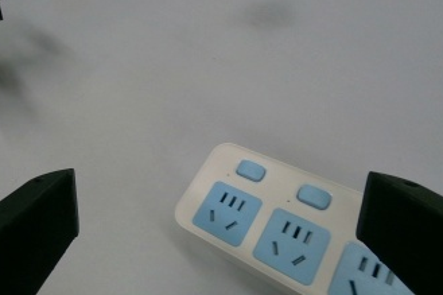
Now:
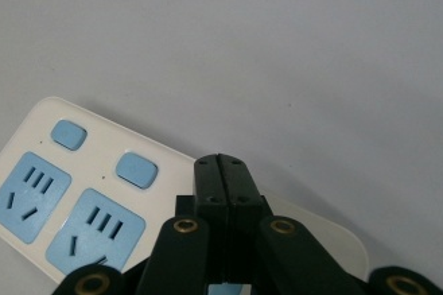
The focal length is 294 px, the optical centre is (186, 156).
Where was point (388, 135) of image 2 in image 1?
out of view
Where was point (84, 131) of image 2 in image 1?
[263, 168]
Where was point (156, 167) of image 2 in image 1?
[330, 195]
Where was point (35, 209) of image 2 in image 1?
[236, 222]
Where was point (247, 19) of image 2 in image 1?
[355, 97]
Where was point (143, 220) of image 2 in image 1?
[327, 230]
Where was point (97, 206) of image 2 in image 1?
[288, 221]
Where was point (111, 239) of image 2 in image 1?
[305, 243]
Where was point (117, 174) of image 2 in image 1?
[299, 199]
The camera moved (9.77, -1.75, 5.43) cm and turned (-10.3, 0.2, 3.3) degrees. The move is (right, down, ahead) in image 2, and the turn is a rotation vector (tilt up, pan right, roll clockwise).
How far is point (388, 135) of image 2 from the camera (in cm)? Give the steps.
Same point in image 1: out of view, so can't triangulate
Estimated depth ≈ 13.1 cm
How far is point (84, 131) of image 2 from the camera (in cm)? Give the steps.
Same point in image 1: (263, 168)
Lens distortion: small
With the camera's turn undone = (263, 168) rotated by (10.3, -0.2, -3.3) degrees = (262, 110)
Parallax in x = 262 − 84 = 178 px
Pixels from centre = 262 − 186 = 76 px
Depth = (focal length × move right − pixels from centre × move ahead) ÷ parallax = (294 × 9.77 − 76 × 5.43) ÷ 178 = (2872.38 − 412.68) ÷ 178 = 2459.7 ÷ 178 = 13.8 cm
